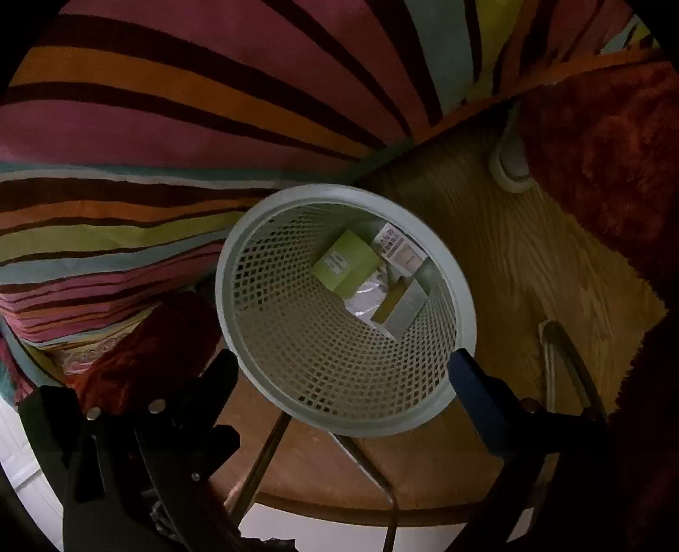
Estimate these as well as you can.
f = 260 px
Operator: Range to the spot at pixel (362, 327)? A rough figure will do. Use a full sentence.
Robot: The spot at pixel (362, 327) lies at roughly 41 cm from the camera.
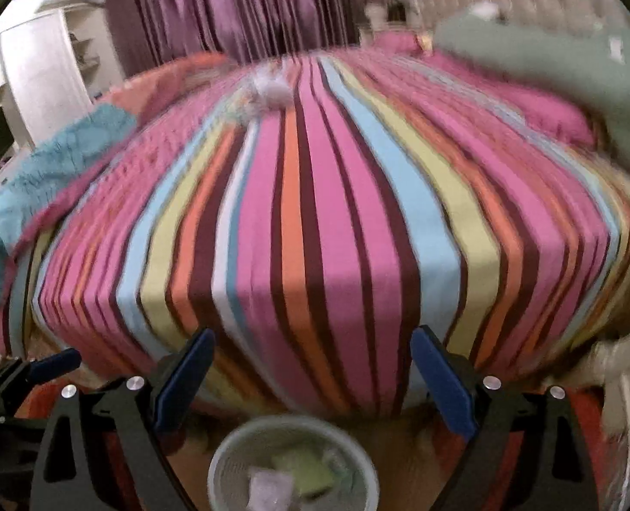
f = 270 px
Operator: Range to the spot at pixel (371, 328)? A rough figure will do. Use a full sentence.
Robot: The spot at pixel (371, 328) lies at roughly 19 cm from the camera.
